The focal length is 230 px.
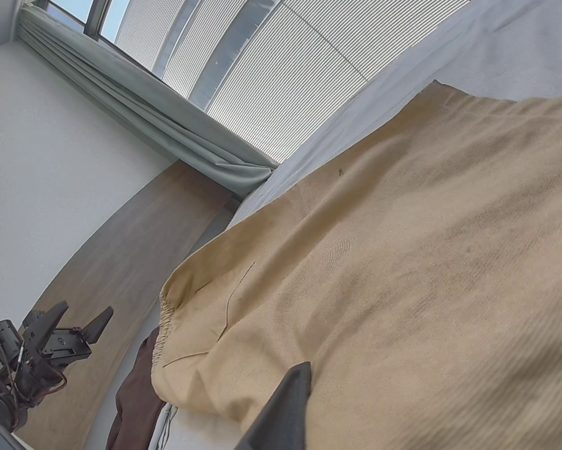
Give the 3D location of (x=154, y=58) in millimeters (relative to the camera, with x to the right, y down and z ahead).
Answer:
(-748, -956, 1106)

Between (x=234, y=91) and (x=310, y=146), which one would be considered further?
(x=234, y=91)

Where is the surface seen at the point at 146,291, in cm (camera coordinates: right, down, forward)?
(-55.4, 25.9, 86.2)

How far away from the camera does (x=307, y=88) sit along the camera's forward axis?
1024 mm

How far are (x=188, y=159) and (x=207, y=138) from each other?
146 mm

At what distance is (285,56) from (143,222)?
3.287ft

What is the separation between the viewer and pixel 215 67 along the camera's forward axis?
1066 mm

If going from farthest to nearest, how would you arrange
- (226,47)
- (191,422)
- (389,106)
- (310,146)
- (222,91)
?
(222,91) → (226,47) → (310,146) → (389,106) → (191,422)

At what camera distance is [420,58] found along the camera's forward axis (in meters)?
0.385

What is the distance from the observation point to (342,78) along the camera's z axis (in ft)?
3.122

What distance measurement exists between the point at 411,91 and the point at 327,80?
84.3 cm

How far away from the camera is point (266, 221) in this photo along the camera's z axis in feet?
0.974

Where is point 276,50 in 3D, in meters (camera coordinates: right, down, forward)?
(-0.042, -0.812, 0.949)

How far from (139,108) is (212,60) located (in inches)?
18.06

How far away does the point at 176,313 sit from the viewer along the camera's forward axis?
360 mm

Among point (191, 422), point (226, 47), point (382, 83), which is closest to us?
point (191, 422)

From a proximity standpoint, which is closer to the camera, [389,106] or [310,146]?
[389,106]

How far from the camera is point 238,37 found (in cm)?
95.2

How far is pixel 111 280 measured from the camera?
80.5cm

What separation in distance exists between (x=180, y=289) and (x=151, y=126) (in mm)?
1161

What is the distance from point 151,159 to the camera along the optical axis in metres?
1.253

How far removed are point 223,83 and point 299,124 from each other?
0.450 meters

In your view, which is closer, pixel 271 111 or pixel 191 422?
pixel 191 422
